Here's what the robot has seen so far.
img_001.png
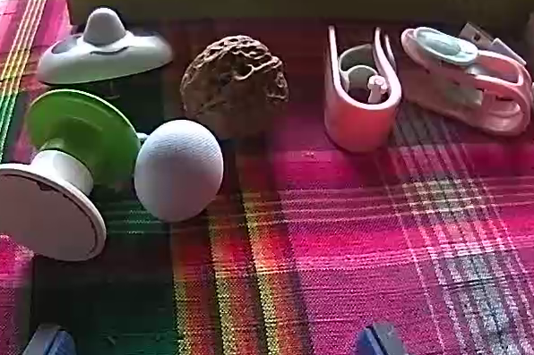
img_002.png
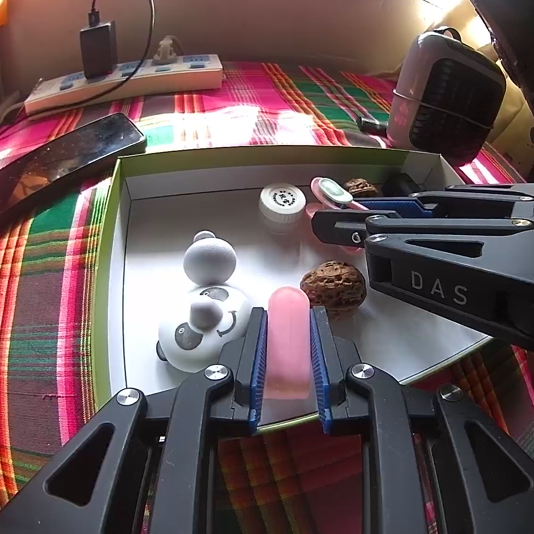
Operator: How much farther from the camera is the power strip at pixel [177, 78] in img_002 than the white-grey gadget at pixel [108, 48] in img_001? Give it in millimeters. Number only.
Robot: 111
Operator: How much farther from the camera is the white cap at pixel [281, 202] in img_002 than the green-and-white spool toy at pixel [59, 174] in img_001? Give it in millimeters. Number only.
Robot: 39
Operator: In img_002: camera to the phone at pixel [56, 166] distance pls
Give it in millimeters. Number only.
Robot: 166
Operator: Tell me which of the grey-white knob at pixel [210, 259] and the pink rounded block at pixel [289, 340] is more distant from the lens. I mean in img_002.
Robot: grey-white knob
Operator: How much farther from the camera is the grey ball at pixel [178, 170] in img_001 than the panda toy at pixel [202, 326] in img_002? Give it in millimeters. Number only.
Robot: 32
